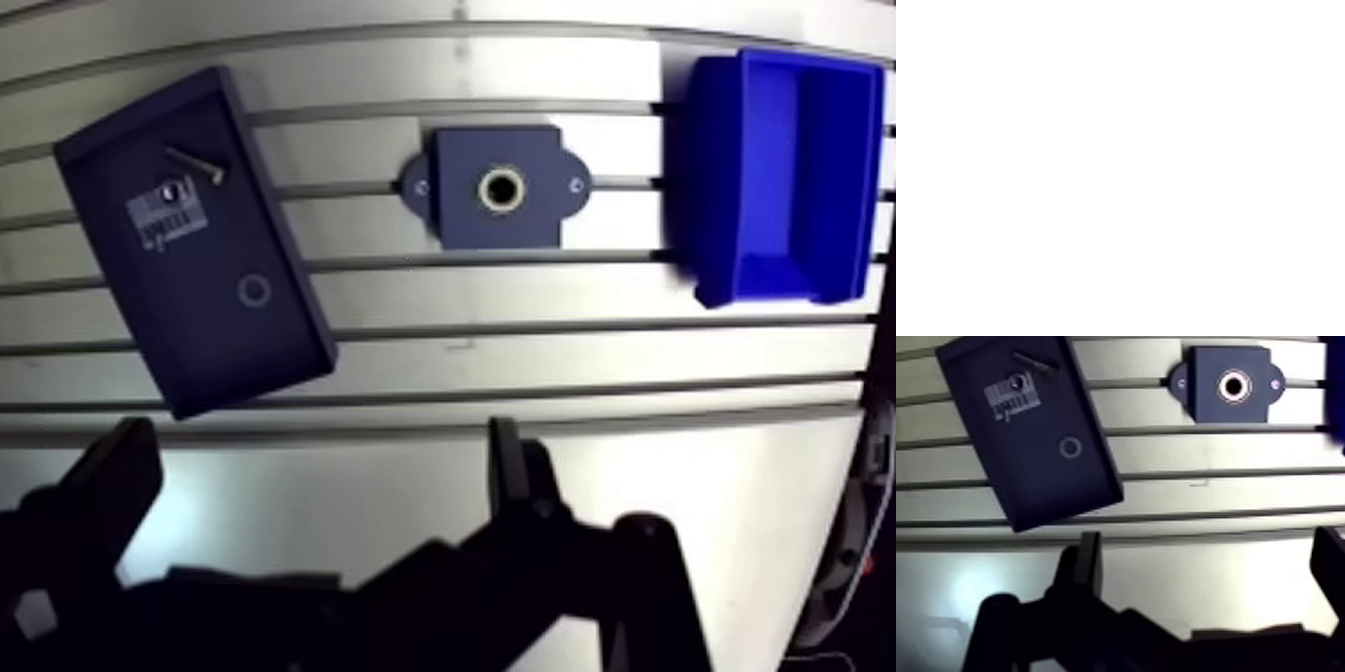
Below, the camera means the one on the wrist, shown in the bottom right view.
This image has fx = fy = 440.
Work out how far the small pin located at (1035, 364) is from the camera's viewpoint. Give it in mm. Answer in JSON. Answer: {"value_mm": 397}
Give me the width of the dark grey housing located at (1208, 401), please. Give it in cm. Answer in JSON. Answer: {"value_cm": 7.5}
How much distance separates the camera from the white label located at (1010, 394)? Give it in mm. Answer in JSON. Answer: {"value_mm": 419}
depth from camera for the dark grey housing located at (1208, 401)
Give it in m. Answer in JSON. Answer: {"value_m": 0.409}
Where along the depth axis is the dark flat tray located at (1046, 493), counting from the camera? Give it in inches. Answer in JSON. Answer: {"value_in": 18.3}
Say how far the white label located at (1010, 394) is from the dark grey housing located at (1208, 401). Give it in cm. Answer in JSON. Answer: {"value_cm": 19.4}
